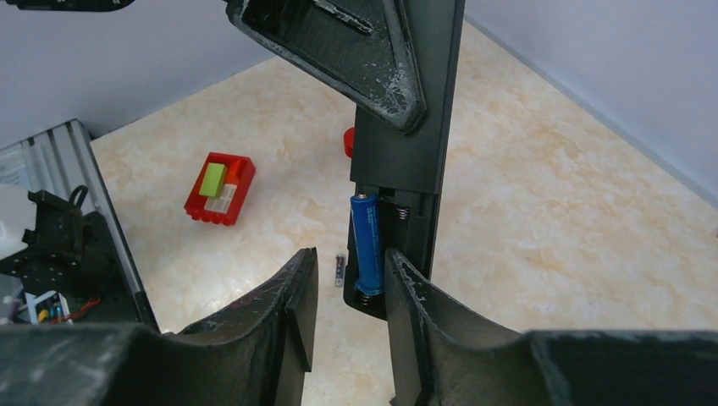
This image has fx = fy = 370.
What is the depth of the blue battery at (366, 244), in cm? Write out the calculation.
Physical span ≈ 4.2 cm
Edges: (364, 194), (369, 295)
Apparent span = √((369 − 364)² + (295 − 194)²) = 101 px
Depth = focal length × physical span / apparent span = 370 × 4.2 / 101 = 15.4 cm
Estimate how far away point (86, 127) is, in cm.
64.3
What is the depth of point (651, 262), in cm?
46.8
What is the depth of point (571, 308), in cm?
44.4
